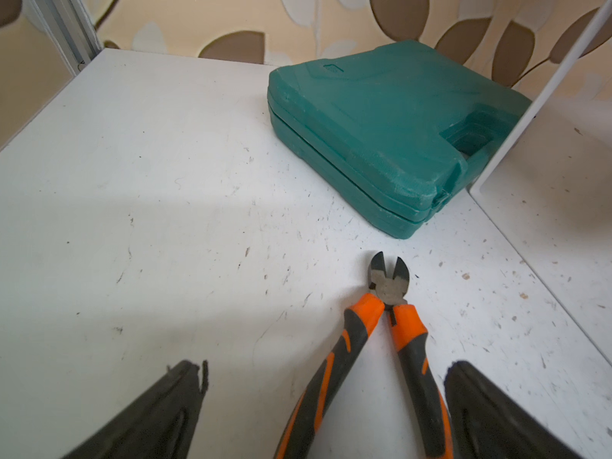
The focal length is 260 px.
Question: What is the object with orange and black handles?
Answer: Diagonal cutting pliers

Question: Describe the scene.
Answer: A tool with two long handles lies open on a scuffed white surface, with a closed plastic case behind it. The wall at the back has a leaf pattern in beige and brown. Two dark gripper fingers show at the bottom edge.

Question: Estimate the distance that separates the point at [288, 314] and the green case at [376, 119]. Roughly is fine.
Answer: 6 inches

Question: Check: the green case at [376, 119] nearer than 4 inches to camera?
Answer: No

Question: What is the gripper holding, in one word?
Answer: Nothing

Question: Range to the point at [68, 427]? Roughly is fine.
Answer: 5 inches

